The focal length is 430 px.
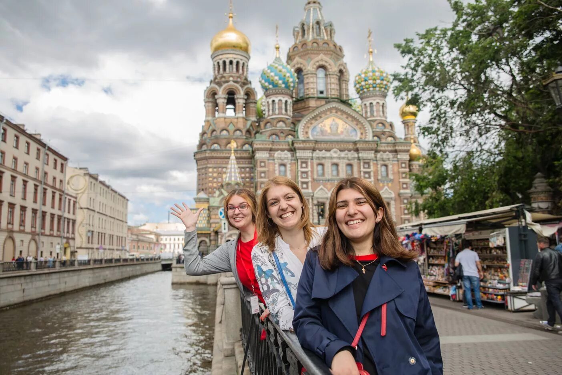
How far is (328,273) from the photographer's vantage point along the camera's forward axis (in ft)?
7.30

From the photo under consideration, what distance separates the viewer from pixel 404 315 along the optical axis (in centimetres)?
205

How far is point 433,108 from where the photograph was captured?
15.6m

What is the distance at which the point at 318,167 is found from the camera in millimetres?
38125

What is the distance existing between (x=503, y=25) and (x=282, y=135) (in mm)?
25626

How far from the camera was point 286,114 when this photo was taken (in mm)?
39969

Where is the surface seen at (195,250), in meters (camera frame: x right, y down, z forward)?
(-0.73, 0.53, 3.64)

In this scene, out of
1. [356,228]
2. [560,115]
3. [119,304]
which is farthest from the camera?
[119,304]

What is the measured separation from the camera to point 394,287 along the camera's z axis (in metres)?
2.10

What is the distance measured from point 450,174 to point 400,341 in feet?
58.3

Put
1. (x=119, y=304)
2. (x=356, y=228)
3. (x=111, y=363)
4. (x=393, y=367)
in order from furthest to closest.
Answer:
1. (x=119, y=304)
2. (x=111, y=363)
3. (x=356, y=228)
4. (x=393, y=367)

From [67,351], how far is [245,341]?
6.98 metres

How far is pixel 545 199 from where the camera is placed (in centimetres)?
1312

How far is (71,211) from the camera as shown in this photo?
125 ft

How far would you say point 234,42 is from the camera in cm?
4703

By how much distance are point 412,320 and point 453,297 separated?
1028 centimetres

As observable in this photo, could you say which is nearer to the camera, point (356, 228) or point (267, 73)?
point (356, 228)

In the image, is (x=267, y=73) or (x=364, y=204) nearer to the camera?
(x=364, y=204)

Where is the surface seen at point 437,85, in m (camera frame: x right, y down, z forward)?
(5.39, -3.50, 14.73)

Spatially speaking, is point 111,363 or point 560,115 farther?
point 111,363

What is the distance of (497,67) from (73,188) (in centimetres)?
3917

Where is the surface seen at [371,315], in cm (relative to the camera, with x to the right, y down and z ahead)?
(44, 62, 207)

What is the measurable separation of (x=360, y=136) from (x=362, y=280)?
3754cm
